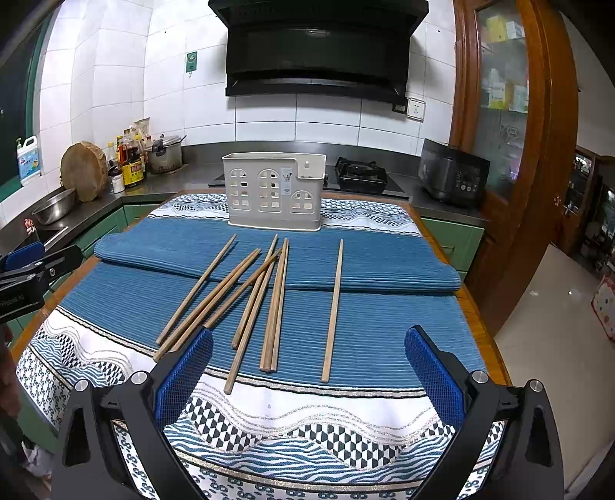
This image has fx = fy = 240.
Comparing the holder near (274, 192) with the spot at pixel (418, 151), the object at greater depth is the spot at pixel (418, 151).
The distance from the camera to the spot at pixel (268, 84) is 90.1 cm.
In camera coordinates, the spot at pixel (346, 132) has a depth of 107.1 cm.
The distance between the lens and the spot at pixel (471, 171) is 67.8 cm.
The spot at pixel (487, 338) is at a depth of 24.8 cm.
